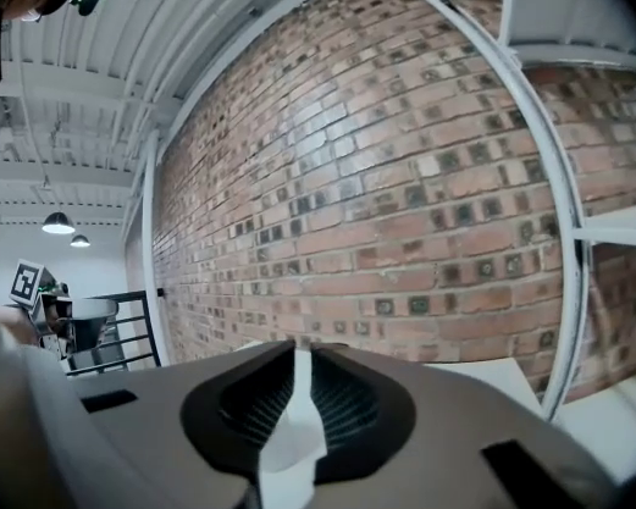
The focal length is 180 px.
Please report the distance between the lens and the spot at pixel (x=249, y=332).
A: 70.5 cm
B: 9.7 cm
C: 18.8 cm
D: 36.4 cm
A
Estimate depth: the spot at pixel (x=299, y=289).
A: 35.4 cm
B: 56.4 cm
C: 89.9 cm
B
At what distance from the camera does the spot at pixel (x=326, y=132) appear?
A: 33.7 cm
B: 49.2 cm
B
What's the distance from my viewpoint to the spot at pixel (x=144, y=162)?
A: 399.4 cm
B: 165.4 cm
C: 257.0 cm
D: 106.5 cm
B
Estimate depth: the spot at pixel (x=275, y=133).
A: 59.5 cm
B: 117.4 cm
A
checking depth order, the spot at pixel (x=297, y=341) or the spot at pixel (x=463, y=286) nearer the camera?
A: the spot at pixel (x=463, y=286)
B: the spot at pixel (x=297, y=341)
A
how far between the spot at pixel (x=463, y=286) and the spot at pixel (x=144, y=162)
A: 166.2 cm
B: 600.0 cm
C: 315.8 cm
C
